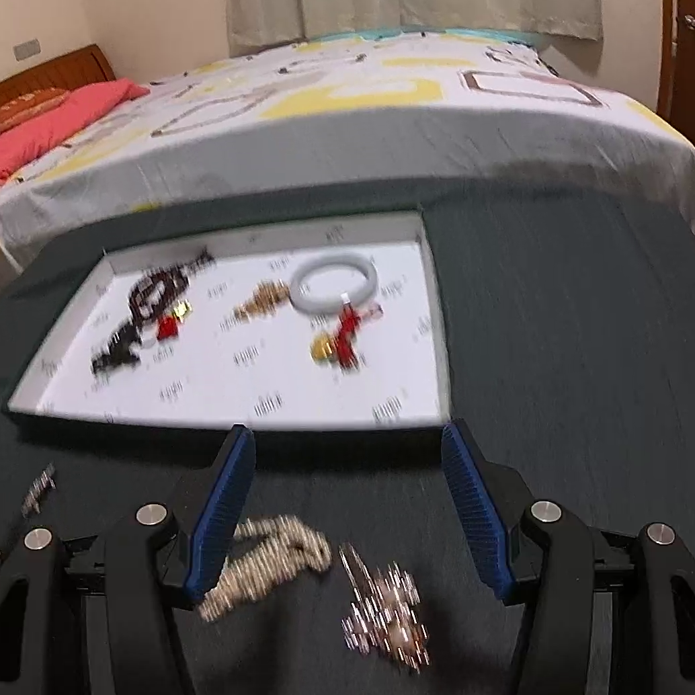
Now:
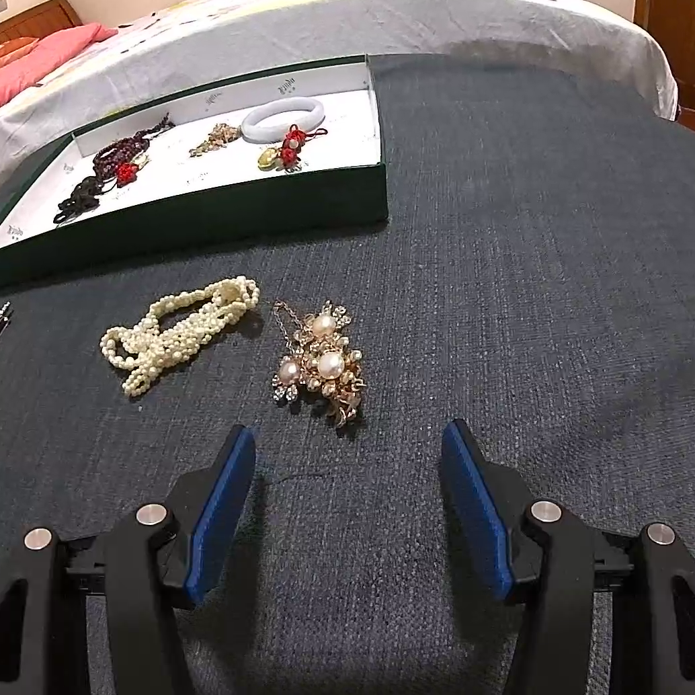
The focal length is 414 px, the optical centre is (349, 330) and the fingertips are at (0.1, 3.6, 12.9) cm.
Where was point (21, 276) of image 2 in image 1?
[61, 434]
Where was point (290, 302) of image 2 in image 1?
[357, 549]
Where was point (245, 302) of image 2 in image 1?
[317, 557]
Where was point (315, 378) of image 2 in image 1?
[387, 644]
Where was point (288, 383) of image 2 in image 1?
[360, 635]
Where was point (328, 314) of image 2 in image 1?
[396, 583]
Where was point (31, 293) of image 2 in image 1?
[73, 458]
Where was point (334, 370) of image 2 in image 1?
[405, 643]
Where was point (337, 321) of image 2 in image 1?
[405, 592]
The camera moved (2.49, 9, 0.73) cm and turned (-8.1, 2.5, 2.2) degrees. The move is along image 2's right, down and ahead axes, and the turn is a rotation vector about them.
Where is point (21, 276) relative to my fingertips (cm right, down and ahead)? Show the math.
Same point in image 1: (61, 434)
Lens distortion: too large to triangulate
Depth by eye ≈ 22.8 cm
Right of the camera ≈ -23.8 cm
Down from the camera ≈ -3.9 cm
Offset = (right, down, depth) - fingertips = (-23.8, -3.9, 22.8) - (0.1, 3.6, 12.9) = (-23.9, -7.5, 9.9) cm
Between the fingers? no
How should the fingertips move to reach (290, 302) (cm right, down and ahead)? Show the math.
Same point in image 1: (357, 549)
Lens distortion: too large to triangulate
Depth by eye ≈ 18.4 cm
Right of the camera = (x - centre x) * depth / focal length = (290 - 349) * 18.4 / 414 = -2.6 cm
Down from the camera = (y - centre y) * depth / focal length = (302 - 330) * 18.4 / 414 = -1.2 cm
Offset = (right, down, depth) - fingertips = (-2.6, -1.2, 18.4) - (0.1, 3.6, 12.9) = (-2.7, -4.8, 5.5) cm
Between the fingers? no
